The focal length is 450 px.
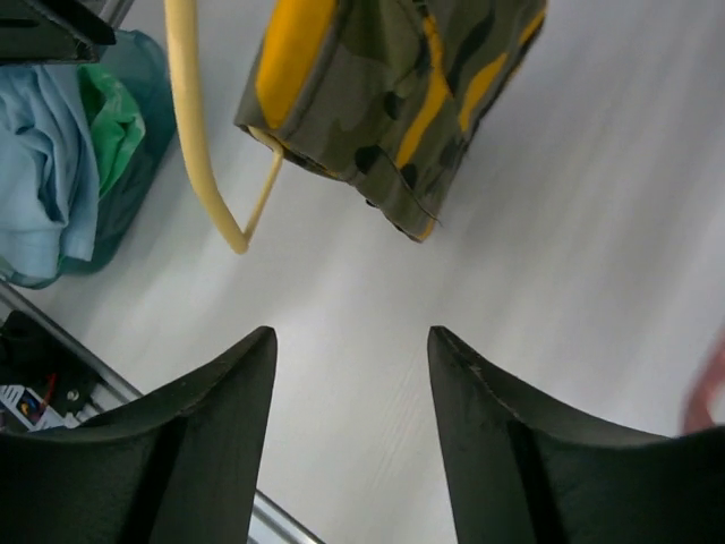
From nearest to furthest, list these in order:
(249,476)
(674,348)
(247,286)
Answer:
(249,476)
(674,348)
(247,286)

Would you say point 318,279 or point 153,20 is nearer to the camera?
point 318,279

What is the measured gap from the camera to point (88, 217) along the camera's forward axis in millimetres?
508

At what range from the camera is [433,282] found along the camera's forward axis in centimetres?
47.9

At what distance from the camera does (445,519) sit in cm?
42.7

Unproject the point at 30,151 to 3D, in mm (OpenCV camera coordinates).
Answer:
(-343, -128, 452)

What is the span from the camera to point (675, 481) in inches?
1.53

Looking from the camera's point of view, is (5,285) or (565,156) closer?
(565,156)

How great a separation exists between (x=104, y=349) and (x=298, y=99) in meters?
0.542

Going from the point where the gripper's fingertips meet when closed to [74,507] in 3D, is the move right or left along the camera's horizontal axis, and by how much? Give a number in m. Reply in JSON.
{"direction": "left", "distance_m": 0.029}

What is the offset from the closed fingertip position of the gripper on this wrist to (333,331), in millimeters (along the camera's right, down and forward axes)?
(-29, 43, 352)

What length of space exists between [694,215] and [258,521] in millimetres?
543

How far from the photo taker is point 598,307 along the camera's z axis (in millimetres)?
425

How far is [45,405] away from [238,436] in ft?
2.144

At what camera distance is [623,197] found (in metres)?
0.438

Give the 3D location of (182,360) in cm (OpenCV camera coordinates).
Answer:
(-22.5, 10.7, 55.4)

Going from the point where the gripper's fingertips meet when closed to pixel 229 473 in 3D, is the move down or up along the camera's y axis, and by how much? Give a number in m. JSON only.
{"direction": "down", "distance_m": 0.023}

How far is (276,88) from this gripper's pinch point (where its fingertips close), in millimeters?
114

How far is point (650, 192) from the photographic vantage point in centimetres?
43.2

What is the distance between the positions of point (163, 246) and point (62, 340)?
0.657 ft

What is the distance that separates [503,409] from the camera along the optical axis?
0.081 meters

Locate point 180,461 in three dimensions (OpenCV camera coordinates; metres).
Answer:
(-0.029, 0.030, 0.070)

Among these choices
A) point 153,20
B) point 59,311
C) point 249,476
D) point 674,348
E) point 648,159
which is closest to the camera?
point 249,476

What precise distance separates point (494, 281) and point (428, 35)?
289 mm

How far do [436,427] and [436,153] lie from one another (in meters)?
0.277

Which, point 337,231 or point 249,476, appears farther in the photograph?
point 337,231

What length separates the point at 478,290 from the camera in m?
0.463
